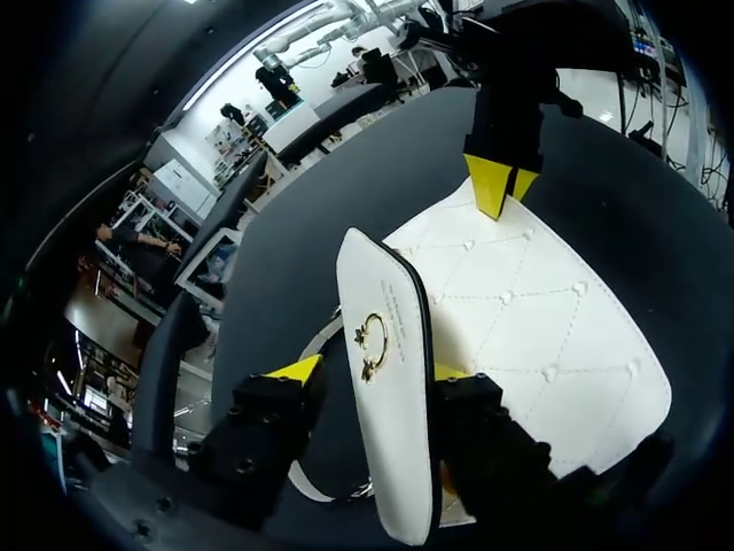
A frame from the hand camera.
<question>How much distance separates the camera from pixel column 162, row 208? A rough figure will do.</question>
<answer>2.70 m</answer>
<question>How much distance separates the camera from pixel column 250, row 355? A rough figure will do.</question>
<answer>0.29 m</answer>
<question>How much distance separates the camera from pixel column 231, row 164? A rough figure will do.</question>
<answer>3.95 m</answer>
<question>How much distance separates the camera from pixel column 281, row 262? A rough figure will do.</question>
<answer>0.38 m</answer>
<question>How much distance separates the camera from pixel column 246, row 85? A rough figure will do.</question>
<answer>3.16 m</answer>
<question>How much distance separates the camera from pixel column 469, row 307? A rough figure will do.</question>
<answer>0.12 m</answer>
